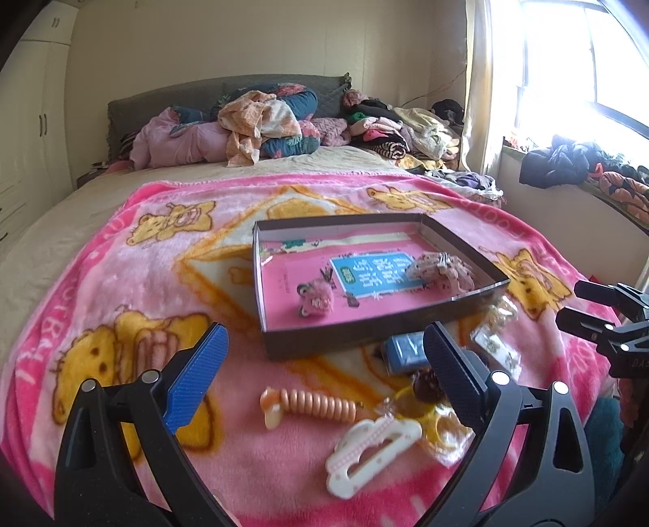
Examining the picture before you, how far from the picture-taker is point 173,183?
662mm

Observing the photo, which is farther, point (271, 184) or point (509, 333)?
point (271, 184)

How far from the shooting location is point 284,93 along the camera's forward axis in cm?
123.3

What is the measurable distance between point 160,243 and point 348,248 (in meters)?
0.33

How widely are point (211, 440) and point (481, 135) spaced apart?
2116 millimetres

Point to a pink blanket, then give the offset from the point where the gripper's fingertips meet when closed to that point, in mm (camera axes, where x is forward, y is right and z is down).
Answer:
(163, 284), offset (153, -214, 1)

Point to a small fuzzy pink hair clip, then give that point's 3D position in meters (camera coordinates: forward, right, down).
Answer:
(316, 302), at (0.240, -0.007, 0.043)

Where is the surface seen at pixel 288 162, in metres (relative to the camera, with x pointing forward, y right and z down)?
(1.059, -0.159, -0.429)

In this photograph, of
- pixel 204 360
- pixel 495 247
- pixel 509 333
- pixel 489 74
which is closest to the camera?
pixel 204 360

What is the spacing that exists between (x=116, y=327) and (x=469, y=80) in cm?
232.0

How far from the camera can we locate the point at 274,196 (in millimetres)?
586

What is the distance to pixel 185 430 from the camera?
134 mm

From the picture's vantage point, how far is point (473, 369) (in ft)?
0.23

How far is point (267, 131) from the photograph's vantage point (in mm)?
1093

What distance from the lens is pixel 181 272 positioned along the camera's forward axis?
30.4 cm

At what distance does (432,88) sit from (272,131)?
6.426 feet

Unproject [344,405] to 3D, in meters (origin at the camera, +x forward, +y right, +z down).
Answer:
(0.164, 0.015, 0.110)

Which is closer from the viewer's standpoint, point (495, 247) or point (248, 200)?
point (495, 247)

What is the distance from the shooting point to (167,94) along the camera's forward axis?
4.657ft

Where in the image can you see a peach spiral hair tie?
[312,407]

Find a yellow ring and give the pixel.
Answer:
(409, 397)
